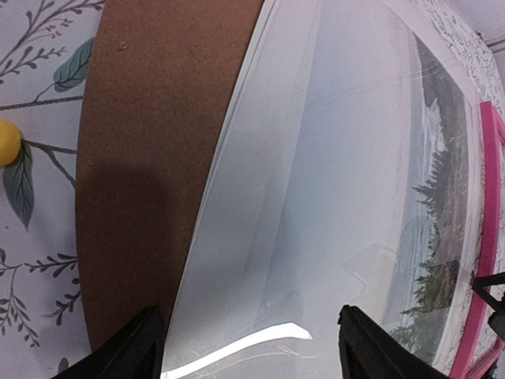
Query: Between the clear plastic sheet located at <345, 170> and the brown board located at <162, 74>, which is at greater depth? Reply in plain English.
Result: Comparing the clear plastic sheet located at <345, 170> with the brown board located at <162, 74>, the object at greater depth is the clear plastic sheet.
